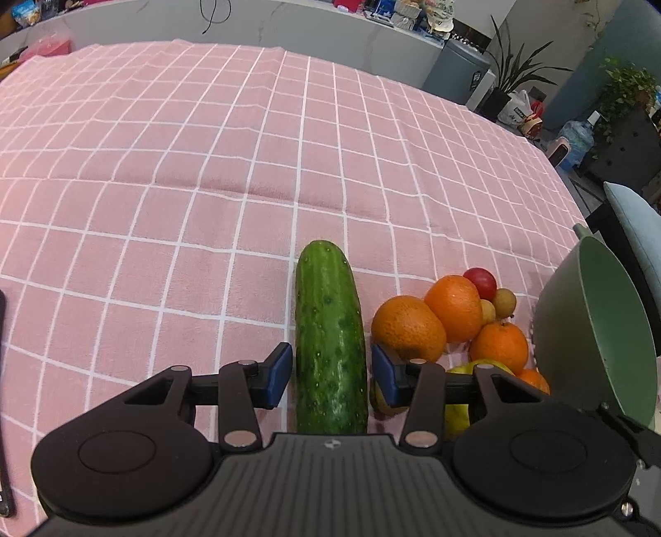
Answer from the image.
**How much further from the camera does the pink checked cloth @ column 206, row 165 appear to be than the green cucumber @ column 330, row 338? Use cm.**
7.9 centimeters

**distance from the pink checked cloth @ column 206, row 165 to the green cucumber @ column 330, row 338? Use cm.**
17.8 centimeters

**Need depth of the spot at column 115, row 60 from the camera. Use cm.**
28.5 centimeters

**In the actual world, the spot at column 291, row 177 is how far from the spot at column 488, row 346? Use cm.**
20.1 centimeters

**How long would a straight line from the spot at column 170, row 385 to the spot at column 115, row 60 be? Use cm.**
49.2 centimeters

